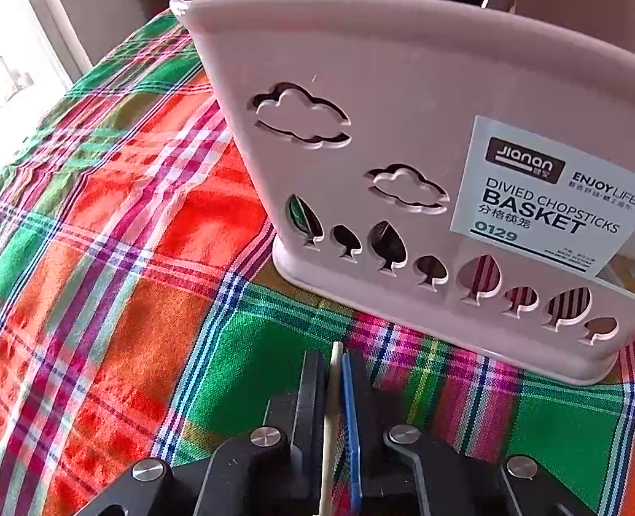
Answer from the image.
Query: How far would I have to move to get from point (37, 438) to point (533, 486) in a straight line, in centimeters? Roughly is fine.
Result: Just about 19 centimeters.
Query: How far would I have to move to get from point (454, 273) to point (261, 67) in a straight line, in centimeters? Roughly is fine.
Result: Just about 7 centimeters.
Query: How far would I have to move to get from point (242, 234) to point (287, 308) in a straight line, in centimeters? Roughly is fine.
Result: Just about 4 centimeters.
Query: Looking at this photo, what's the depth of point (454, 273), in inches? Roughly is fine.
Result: I'd estimate 4 inches.
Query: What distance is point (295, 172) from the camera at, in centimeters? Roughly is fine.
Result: I'd say 10 centimeters.
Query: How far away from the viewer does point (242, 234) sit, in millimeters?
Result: Maybe 162 millimeters.
